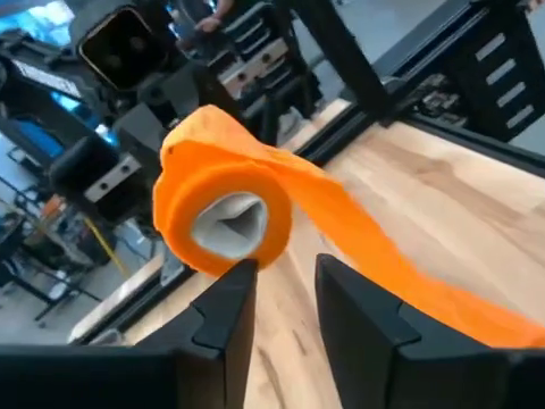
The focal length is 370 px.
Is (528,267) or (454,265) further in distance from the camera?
(454,265)

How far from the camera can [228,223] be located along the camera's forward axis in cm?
12.0

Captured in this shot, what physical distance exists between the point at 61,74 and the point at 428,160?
409 mm

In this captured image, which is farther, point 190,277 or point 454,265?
point 190,277

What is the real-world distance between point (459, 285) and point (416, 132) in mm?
245

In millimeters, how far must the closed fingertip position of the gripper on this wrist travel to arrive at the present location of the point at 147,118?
158

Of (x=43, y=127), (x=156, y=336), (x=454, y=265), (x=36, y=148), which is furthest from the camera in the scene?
(x=36, y=148)

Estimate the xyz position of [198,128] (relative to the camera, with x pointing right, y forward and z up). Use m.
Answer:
(-0.025, 0.124, 0.025)

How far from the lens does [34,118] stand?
1.554 ft

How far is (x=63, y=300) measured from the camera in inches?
149.00

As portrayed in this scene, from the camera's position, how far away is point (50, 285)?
12.653 feet

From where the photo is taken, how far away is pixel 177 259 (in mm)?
628

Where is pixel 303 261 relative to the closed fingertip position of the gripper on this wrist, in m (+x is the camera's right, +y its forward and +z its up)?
(0.032, 0.337, -0.049)

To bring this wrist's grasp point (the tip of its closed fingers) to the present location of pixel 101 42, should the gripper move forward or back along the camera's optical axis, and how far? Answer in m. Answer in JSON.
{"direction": "forward", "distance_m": 0.117}

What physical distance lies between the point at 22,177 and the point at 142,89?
5048 millimetres

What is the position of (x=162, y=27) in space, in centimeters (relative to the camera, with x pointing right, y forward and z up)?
(-7.1, 23.6, 11.5)

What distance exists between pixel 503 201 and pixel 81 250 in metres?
4.215

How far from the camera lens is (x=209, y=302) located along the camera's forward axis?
7.1 centimetres

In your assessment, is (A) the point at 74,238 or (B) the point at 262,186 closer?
(B) the point at 262,186

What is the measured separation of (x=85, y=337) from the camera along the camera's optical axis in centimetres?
67.1

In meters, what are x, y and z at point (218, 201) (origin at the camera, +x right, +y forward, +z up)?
(-0.017, 0.112, 0.001)

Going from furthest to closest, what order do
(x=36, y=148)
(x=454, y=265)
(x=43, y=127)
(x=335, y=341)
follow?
1. (x=36, y=148)
2. (x=43, y=127)
3. (x=454, y=265)
4. (x=335, y=341)

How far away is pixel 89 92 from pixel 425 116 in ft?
1.330

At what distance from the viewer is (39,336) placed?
353.2 cm

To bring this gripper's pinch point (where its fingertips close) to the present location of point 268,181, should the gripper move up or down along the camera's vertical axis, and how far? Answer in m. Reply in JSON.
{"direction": "up", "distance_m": 0.027}

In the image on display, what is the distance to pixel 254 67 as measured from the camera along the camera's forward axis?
243mm

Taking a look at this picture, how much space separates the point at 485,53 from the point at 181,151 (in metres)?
0.579
